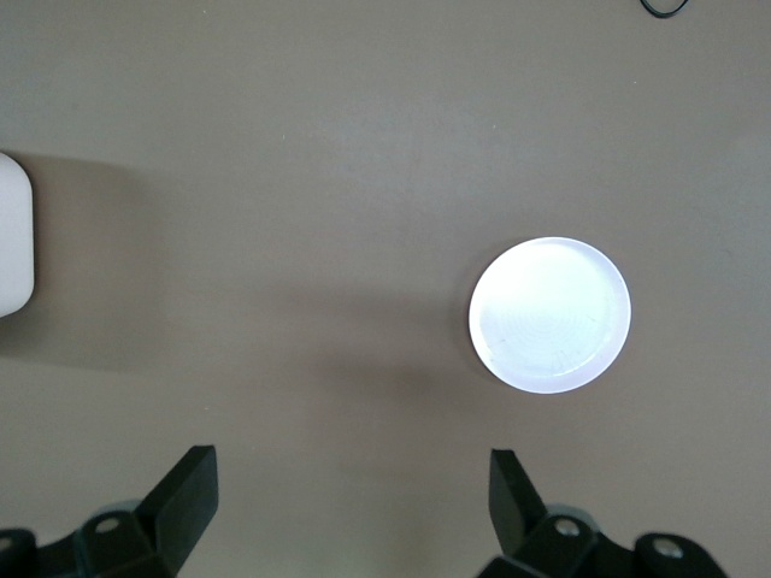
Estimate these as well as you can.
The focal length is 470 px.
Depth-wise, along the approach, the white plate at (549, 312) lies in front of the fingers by 387 millimetres.
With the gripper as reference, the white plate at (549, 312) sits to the right.
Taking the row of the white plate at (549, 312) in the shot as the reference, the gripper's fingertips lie below it.
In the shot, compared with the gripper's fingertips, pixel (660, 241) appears higher.
